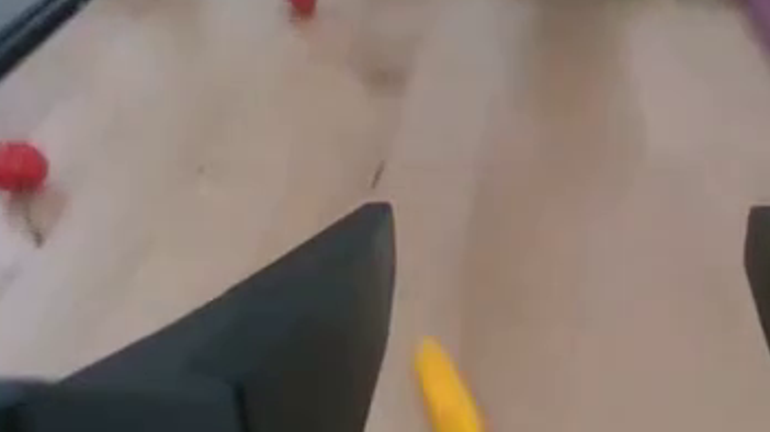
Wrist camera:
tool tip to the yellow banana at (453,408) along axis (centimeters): 10.6
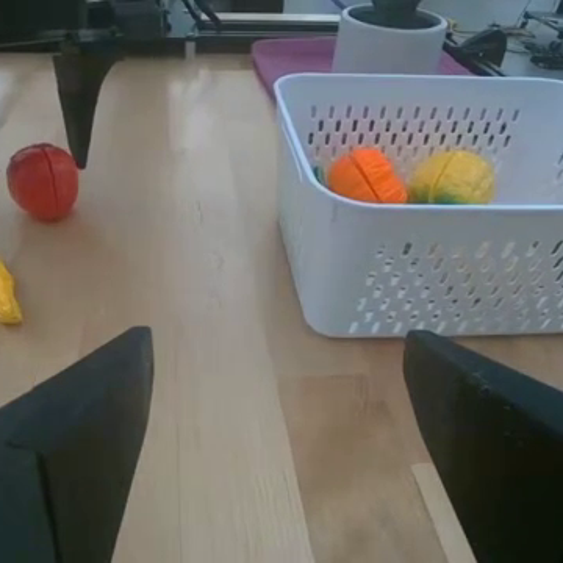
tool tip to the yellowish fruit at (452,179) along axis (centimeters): 21.1
